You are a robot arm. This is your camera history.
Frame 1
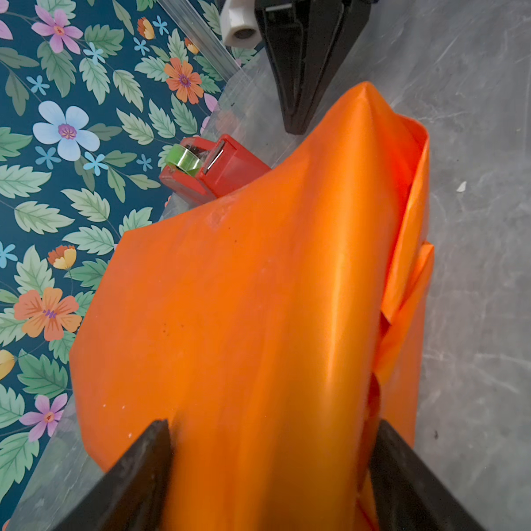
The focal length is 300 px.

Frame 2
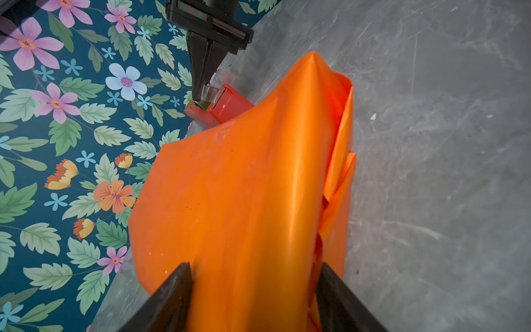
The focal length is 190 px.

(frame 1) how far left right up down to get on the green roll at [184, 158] Correction is 0.088 m left and 0.046 m up.
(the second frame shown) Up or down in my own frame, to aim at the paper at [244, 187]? Shift up, then it points at the paper at [244, 187].
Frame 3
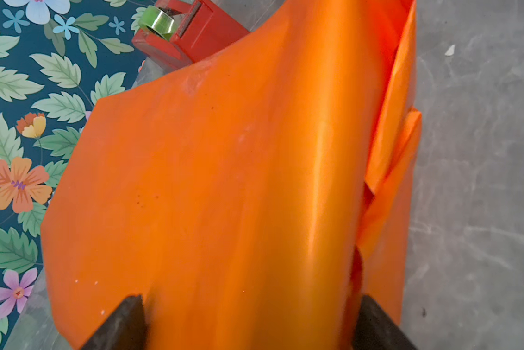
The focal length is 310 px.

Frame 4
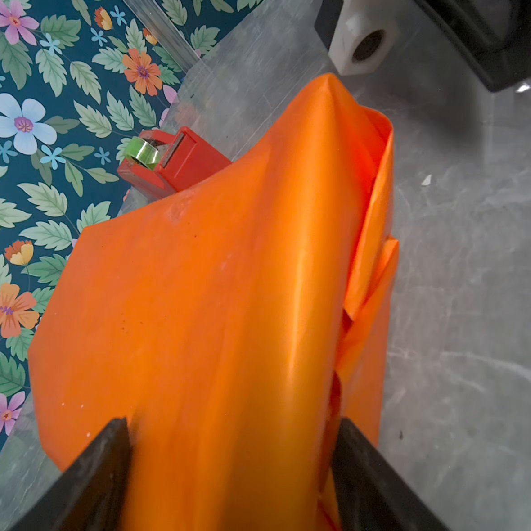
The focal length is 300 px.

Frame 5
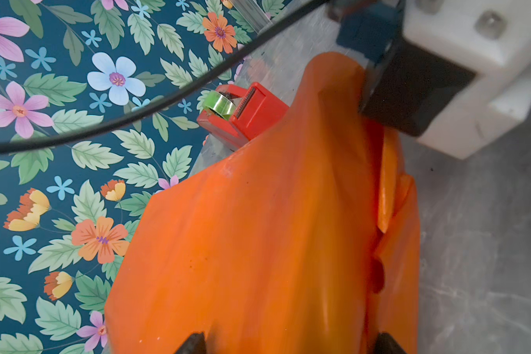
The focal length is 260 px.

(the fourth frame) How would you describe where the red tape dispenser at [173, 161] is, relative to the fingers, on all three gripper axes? Move 0.046 m left, 0.047 m up and 0.203 m forward.
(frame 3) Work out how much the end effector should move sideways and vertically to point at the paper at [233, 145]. You'd go 0.005 m left and 0.036 m up.
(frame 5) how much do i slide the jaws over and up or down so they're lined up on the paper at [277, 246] Roughly 0.004 m left and 0.033 m up.
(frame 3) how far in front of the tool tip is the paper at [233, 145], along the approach About 0.036 m.
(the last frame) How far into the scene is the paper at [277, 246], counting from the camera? Its depth is about 0.091 m.
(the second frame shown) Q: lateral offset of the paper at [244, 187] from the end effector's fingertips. 0.005 m left, more or less.
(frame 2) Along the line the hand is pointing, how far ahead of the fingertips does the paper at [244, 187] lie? About 0.026 m, forward only.
